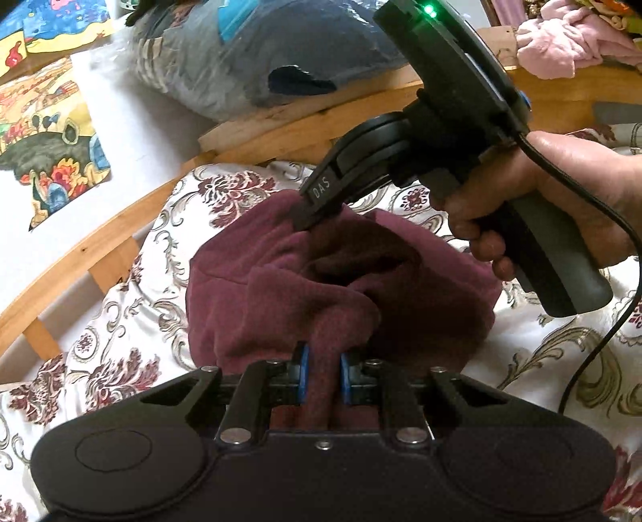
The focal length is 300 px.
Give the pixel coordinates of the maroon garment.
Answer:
(281,281)

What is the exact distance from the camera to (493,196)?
4.66 inches

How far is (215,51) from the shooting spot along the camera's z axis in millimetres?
379

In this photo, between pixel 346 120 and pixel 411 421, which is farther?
pixel 346 120

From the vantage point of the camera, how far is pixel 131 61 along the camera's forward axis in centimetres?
44.2

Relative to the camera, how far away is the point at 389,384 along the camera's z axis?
8.6cm

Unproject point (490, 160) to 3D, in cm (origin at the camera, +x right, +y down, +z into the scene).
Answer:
(7.7, -5.4, 11.6)

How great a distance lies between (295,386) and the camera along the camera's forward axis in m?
0.10

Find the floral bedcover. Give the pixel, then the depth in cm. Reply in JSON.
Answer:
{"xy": [120, 353], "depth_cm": 32.9}

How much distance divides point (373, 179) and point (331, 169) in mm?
21

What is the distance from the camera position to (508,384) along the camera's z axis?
176mm

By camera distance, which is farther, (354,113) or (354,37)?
(354,113)

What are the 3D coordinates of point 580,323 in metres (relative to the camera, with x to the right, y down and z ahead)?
(0.196, 0.036, 0.165)

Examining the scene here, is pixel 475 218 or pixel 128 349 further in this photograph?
pixel 128 349

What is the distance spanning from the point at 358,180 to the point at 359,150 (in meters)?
0.01

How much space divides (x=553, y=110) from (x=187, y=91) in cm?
62.8

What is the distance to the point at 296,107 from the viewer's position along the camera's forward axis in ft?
1.60

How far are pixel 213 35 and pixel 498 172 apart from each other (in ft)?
1.68

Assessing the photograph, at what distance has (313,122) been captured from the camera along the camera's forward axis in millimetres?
473
